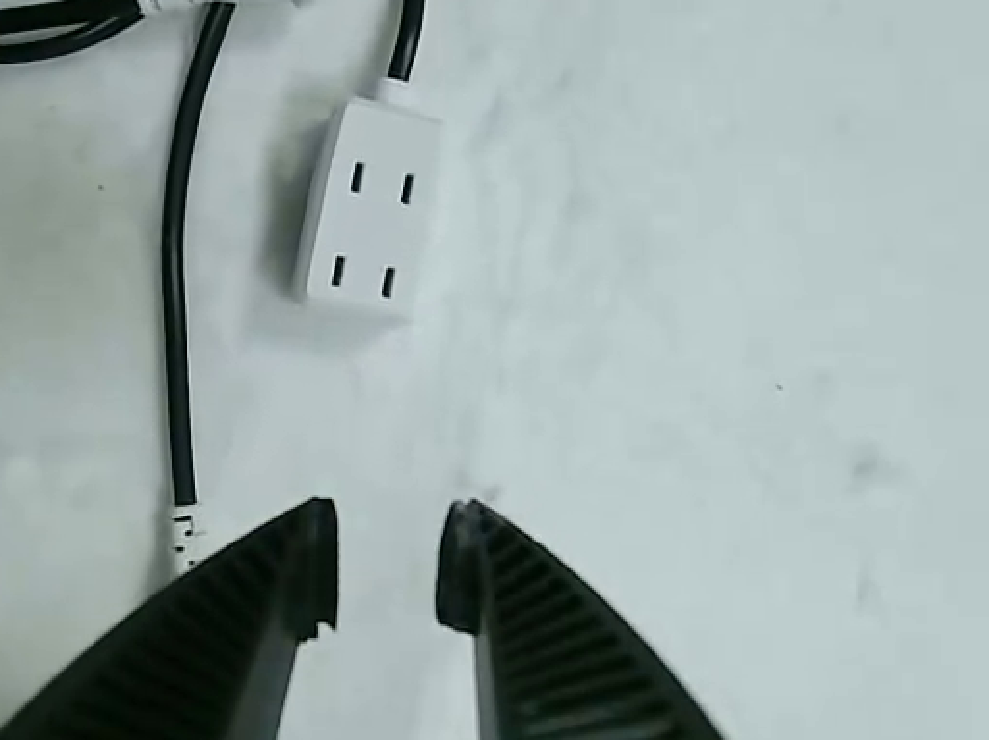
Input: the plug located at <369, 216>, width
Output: 28 millimetres
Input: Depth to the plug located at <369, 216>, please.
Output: 198 millimetres
